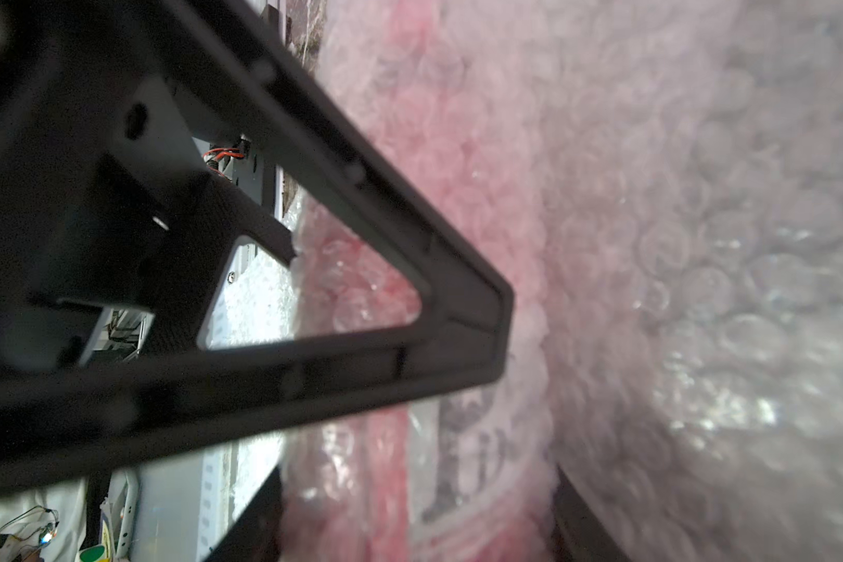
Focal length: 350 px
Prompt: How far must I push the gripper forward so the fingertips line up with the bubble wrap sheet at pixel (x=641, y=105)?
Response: Looks like 1.3 inches.

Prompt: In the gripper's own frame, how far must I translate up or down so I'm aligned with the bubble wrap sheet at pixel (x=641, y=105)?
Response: You'd move 3.1 inches up.

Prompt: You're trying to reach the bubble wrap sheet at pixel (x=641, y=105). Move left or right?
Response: Right, no doubt.

